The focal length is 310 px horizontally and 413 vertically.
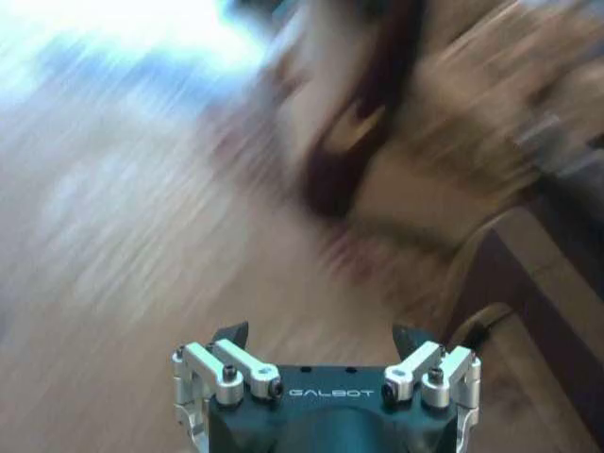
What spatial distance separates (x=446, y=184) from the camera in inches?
37.17

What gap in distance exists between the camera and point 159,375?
59.5 centimetres

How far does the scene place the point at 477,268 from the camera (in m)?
0.59

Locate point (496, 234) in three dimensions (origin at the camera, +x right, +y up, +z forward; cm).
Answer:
(35.4, -1.0, 55.9)

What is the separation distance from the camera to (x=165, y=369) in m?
0.60

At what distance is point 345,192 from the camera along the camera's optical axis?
0.93 m

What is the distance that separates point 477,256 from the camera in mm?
592

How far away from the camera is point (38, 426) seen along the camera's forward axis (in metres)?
0.50

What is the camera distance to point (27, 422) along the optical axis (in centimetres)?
49.2

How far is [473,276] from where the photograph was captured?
0.60 meters
